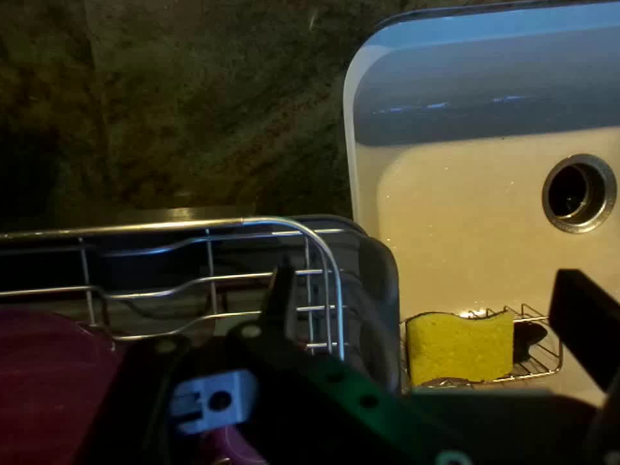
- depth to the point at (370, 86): 46.1 centimetres
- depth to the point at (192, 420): 11.3 centimetres
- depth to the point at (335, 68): 39.5 centimetres
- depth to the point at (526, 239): 60.8 centimetres
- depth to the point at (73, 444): 36.9 centimetres
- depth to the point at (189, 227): 28.5 centimetres
